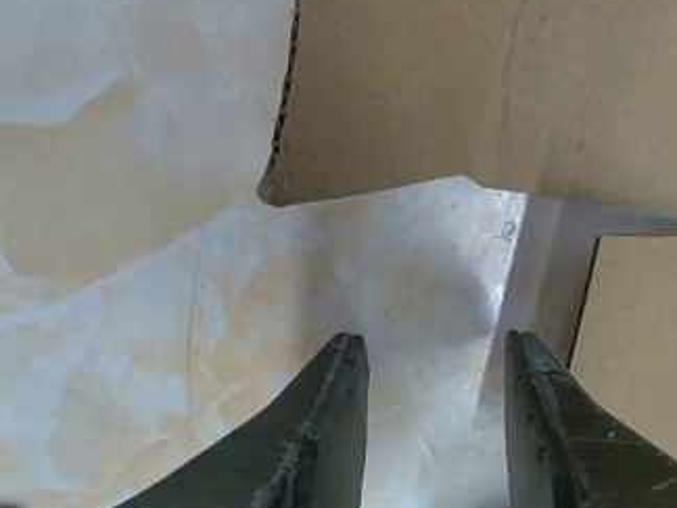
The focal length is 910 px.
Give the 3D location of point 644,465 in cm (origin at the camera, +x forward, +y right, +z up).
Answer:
(8.8, 3.1, -2.1)

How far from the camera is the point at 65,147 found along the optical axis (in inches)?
5.36

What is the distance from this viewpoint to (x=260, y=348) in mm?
151

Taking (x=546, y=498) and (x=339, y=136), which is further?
(x=339, y=136)

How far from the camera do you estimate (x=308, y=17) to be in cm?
13.5

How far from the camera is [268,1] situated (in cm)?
13.3

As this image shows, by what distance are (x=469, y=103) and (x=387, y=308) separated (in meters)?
0.037

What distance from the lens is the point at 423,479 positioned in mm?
165

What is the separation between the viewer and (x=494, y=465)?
16.6cm

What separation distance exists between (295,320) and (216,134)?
0.033 metres

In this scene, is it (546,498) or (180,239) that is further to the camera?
(180,239)

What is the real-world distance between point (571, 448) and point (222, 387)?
7.4 centimetres

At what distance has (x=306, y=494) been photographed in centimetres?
8.4

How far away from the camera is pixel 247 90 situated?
5.41 inches

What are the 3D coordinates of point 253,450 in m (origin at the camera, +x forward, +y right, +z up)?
(0.095, -0.008, -0.020)

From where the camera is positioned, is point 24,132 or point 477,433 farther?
point 477,433

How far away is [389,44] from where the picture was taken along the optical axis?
0.452ft

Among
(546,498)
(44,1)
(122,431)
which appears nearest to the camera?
(546,498)

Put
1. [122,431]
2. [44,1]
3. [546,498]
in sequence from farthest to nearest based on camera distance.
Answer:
[122,431] → [44,1] → [546,498]

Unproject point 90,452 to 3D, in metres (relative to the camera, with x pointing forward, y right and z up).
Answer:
(0.152, -0.040, -0.032)
